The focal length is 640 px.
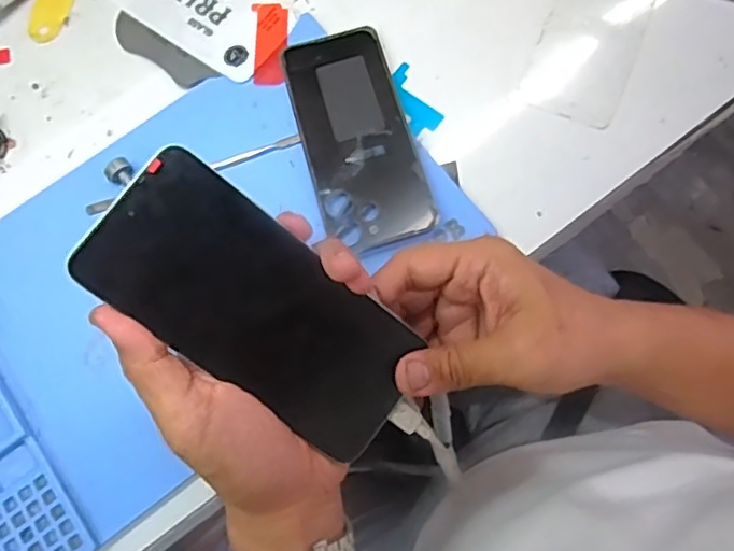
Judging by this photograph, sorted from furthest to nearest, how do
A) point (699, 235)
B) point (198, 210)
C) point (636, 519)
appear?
point (699, 235) > point (636, 519) > point (198, 210)

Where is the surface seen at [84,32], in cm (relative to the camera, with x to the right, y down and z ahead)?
(-21.3, -18.4, 47.7)

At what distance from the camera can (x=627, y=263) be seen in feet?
3.904

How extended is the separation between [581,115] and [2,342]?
417mm

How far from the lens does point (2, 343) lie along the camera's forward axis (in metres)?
0.424

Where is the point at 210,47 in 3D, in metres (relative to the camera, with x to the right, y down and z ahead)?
(-0.114, -0.167, 0.459)

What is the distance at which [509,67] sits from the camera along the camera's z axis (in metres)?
0.450

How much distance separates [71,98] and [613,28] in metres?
0.398

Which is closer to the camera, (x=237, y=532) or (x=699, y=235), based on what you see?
(x=237, y=532)

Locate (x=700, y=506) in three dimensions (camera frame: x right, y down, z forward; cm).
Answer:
(16.1, 11.1, 31.0)

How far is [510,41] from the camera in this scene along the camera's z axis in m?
0.454

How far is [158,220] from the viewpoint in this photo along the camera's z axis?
287mm

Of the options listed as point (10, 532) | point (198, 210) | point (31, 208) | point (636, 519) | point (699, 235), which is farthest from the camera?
point (699, 235)

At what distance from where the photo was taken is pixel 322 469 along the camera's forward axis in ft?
1.058

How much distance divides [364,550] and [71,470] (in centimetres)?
28.6

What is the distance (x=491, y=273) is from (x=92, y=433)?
272 millimetres

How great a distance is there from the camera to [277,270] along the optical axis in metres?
0.308

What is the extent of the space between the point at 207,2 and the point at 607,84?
0.300 m

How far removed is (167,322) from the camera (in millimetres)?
293

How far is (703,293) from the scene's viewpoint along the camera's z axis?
3.789 ft

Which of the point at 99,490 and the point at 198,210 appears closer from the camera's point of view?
the point at 198,210

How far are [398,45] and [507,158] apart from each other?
0.382 feet
